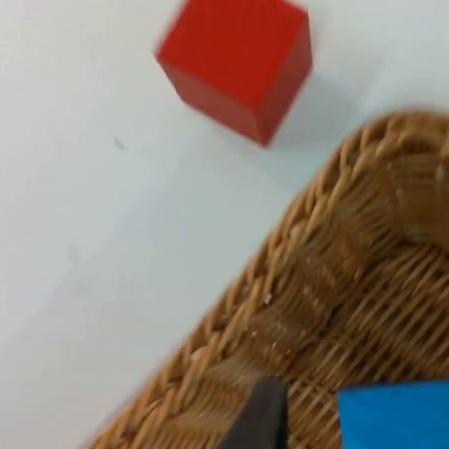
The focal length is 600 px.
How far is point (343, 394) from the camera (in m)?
0.21
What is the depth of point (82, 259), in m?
0.29
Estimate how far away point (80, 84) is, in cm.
30.3
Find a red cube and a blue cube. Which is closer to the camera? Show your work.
Red cube: pixel (235, 65), depth ~ 24.7 cm
Blue cube: pixel (416, 426), depth ~ 21.0 cm
Depths: 21.0 < 24.7
Closer to the camera: blue cube
